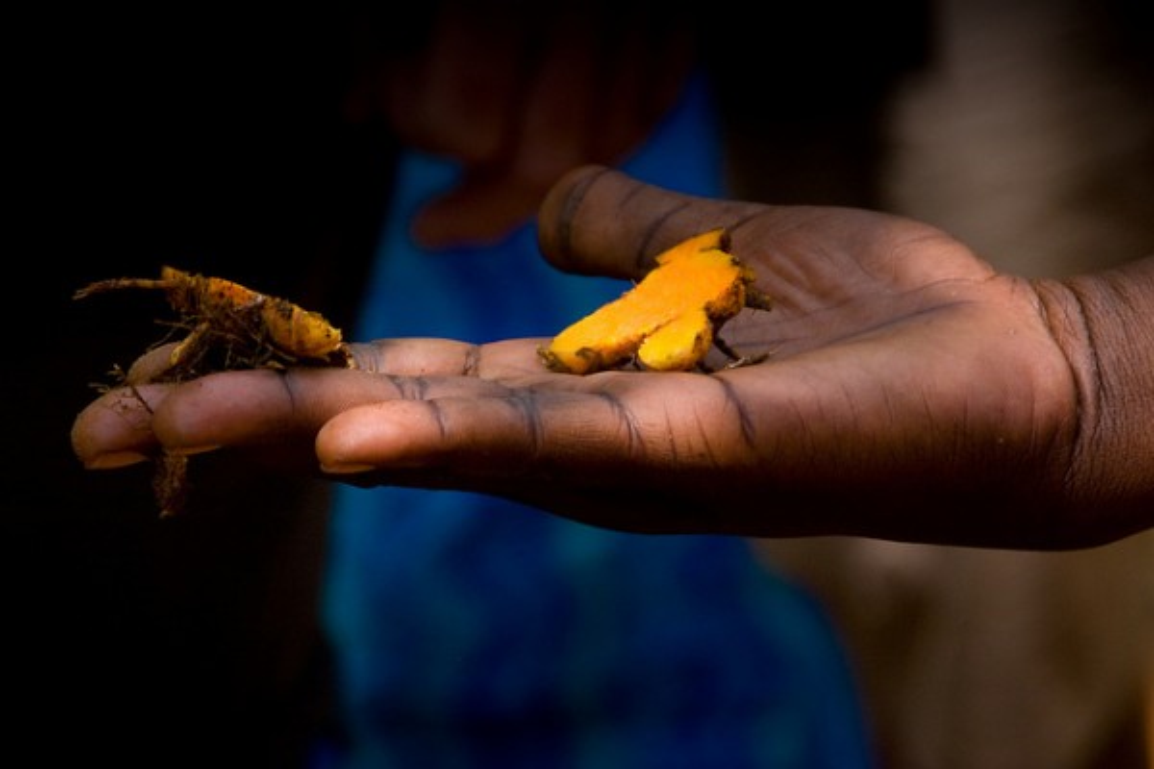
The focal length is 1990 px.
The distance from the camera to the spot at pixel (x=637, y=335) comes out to 35.9 cm.
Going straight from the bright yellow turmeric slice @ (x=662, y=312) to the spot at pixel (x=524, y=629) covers 13.2 cm.
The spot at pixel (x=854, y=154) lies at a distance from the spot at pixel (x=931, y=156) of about 1.9 cm.
